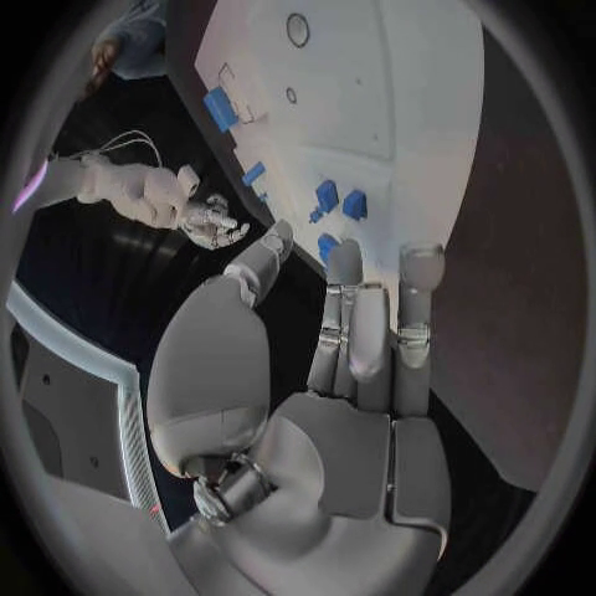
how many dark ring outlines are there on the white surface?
There are two dark rings on the white surface.
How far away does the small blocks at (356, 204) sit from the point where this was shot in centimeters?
12.9 cm
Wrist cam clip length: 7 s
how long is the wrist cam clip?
7 s
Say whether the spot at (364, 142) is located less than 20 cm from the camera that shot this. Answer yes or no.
yes
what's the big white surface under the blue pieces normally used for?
It's a tabletop, normally used for putting things on while you work with them.
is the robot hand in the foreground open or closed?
it's open
